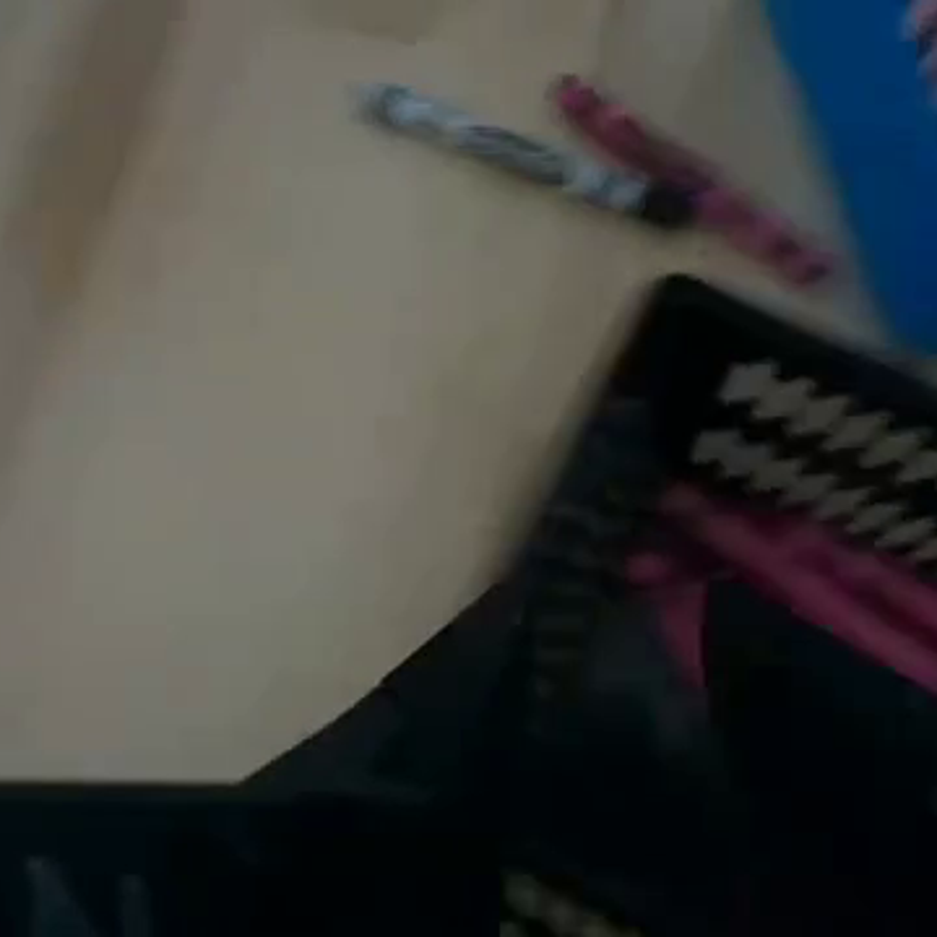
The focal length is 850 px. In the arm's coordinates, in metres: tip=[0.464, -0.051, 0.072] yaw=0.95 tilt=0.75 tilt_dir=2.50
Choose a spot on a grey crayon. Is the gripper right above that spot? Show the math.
Grey crayon: pixel (488, 149)
Where the gripper would land: (589, 700)
Offset right in the picture ≈ -0.024 m
Offset up in the picture ≈ 0.133 m
Picture right, in the arm's axes = (cos(yaw), sin(yaw)) = (cos(0.95), sin(0.95)) = (0.582, 0.813)
Picture up, in the arm's axes = (-sin(yaw), cos(yaw)) = (-0.813, 0.582)
Move = offset right × picture right + offset up × picture up = -0.024 × (0.582, 0.813) + 0.133 × (-0.813, 0.582) = (-0.122, 0.058) m
Goal = tip + move = (0.464, -0.051) + (-0.122, 0.058) = (0.342, 0.007) m
Distance to move = √((-0.122)² + 0.058²) = 0.135 m
Lined up (within 0.02 m)? 0.135 ≥ 0.02, so no
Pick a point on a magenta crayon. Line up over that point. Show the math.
Magenta crayon: pixel (711, 201)
Where the gripper would land: (589, 700)
Offset right in the picture ≈ 0.032 m
Offset up in the picture ≈ 0.118 m
Picture right, in the arm's axes = (cos(yaw), sin(yaw)) = (cos(0.95), sin(0.95)) = (0.582, 0.813)
Picture up, in the arm's axes = (-sin(yaw), cos(yaw)) = (-0.813, 0.582)
Move = offset right × picture right + offset up × picture up = 0.032 × (0.582, 0.813) + 0.118 × (-0.813, 0.582) = (-0.077, 0.095) m
Goal = tip + move = (0.464, -0.051) + (-0.077, 0.095) = (0.387, 0.044) m
Distance to move = √((-0.077)² + 0.095²) = 0.122 m
Already lined up (within 0.02 m)? 0.122 ≥ 0.02, so no
